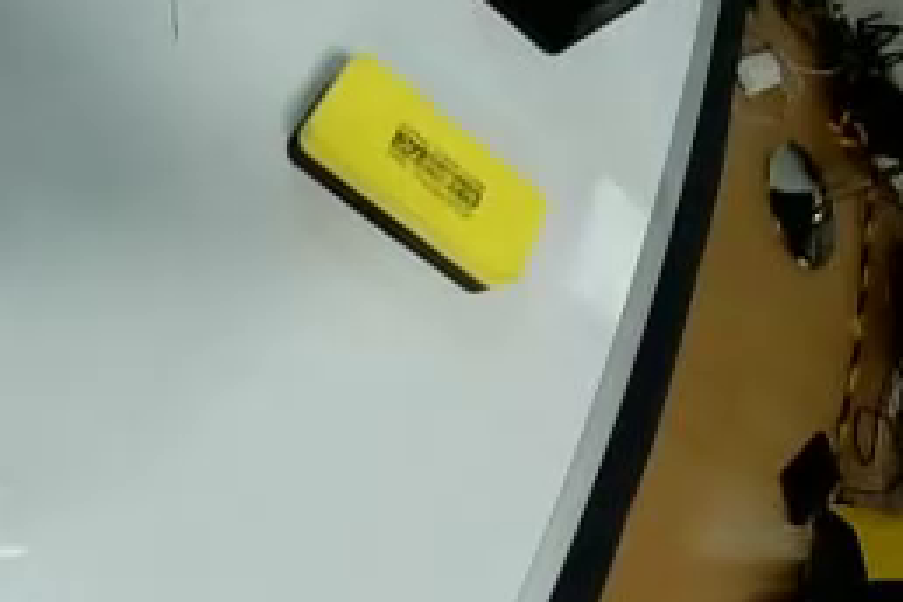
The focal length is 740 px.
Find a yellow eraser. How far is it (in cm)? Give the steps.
Location: (372, 134)
Edges: (323, 100), (528, 257)
Span in the image = √((528 − 323)² + (257 − 100)²) = 258 px
True span ≈ 10.9 cm
Depth = focal length × true span / span in the image = 740 × 10.9 / 258 = 31.3 cm
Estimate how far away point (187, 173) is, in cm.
27.7
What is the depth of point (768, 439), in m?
1.593
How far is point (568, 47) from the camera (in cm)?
38.9
